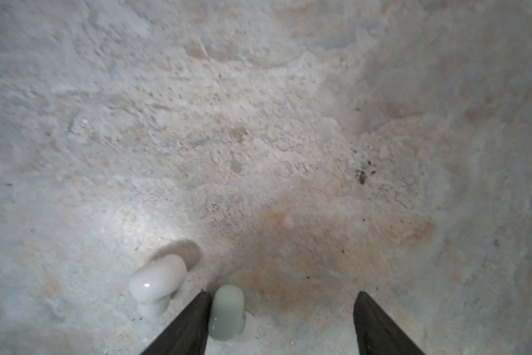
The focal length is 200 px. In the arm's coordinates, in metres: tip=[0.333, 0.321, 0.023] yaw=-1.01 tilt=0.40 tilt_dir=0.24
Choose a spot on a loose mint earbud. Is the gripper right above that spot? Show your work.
Loose mint earbud: pixel (226, 312)
Where the gripper would land: (279, 292)
Error right in the image ≈ -0.025 m
Error up in the image ≈ 0.000 m
Image right, in the arm's axes = (cos(yaw), sin(yaw)) = (cos(-1.01), sin(-1.01)) = (0.532, -0.847)
Image up, in the arm's axes = (-sin(yaw), cos(yaw)) = (0.847, 0.532)
Move = error right × image right + error up × image up = -0.025 × (0.532, -0.847) + 0.000 × (0.847, 0.532) = (-0.013, 0.021) m
Goal = tip + move = (0.333, 0.321) + (-0.013, 0.021) = (0.320, 0.342) m
Length of the move = √((-0.013)² + 0.021²) = 0.025 m
Lined up (within 0.02 m)? 0.025 ≥ 0.02, so no
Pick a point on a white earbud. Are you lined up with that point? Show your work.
White earbud: pixel (156, 283)
Where the gripper would land: (279, 292)
Error right in the image ≈ -0.051 m
Error up in the image ≈ 0.014 m
Image right, in the arm's axes = (cos(yaw), sin(yaw)) = (cos(-1.01), sin(-1.01)) = (0.532, -0.847)
Image up, in the arm's axes = (-sin(yaw), cos(yaw)) = (0.847, 0.532)
Move = error right × image right + error up × image up = -0.051 × (0.532, -0.847) + 0.014 × (0.847, 0.532) = (-0.015, 0.051) m
Goal = tip + move = (0.333, 0.321) + (-0.015, 0.051) = (0.318, 0.372) m
Length of the move = √((-0.015)² + 0.051²) = 0.053 m
Lined up (within 0.02 m)? 0.053 ≥ 0.02, so no
